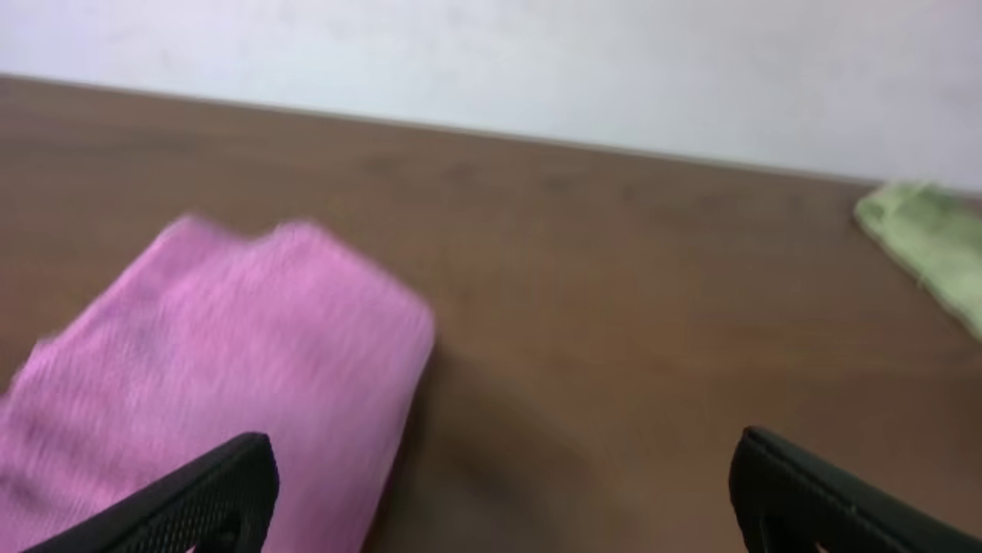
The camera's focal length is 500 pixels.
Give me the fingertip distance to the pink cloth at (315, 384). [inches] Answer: About 6.6 inches straight-line.
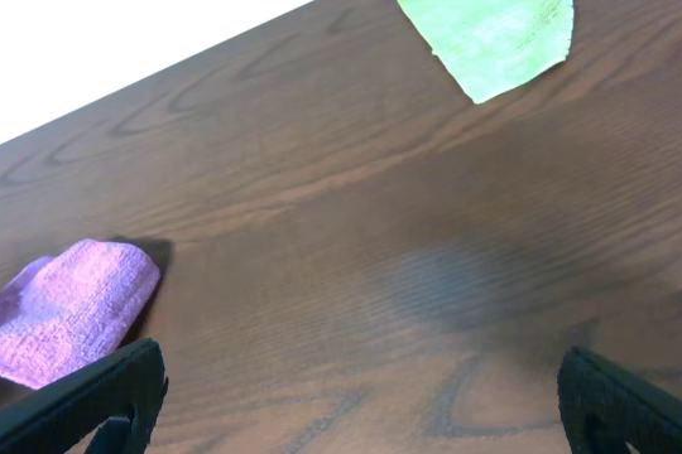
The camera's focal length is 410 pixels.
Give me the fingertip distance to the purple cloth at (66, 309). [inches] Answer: About 14.8 inches straight-line.
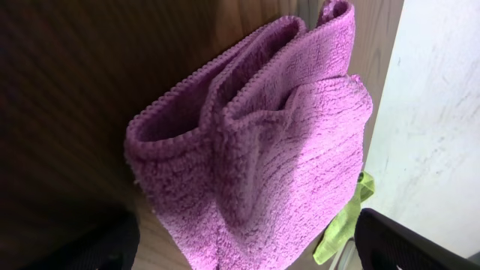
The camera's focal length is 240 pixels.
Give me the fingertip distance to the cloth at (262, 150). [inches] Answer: About 1.2 inches straight-line.
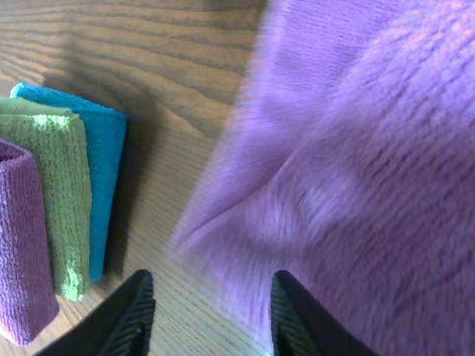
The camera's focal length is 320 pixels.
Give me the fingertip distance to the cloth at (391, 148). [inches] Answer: About 3.3 inches straight-line.
